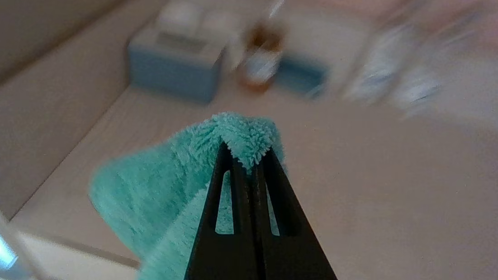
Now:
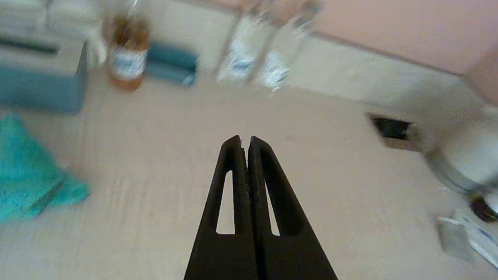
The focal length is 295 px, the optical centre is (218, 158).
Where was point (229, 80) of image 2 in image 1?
[358, 96]
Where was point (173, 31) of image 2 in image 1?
[305, 44]
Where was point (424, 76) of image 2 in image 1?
out of view
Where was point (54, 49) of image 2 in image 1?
[202, 44]
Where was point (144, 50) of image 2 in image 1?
[278, 52]
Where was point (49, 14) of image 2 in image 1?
[203, 21]
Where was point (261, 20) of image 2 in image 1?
[404, 30]
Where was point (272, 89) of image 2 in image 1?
[411, 109]
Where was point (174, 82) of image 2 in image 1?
[300, 91]
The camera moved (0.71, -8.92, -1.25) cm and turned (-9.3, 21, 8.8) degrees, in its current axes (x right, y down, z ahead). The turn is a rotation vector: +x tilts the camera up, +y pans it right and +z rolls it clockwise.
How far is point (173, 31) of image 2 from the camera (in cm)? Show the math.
Match in image 1: (305, 44)
Lens distortion: small
Corrected for the turn = (305, 44) rotated by (9.3, -21, -8.8) degrees = (174, -16)
Shift in y = -16 - 31 = -47 px
Pixels from centre = -16 - 158 = -174 px
Depth = (focal length * move down - pixels from centre * move ahead) / shift = (295 * (-8.92) - (-174) * (-1.25)) / (-47) = (-2631.4 - 217.5) / (-47) = -2848.9 / (-47) = 60.6 cm
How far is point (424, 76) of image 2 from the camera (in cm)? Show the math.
Match in image 1: out of view, so can't triangulate
Estimated depth: about 82.1 cm
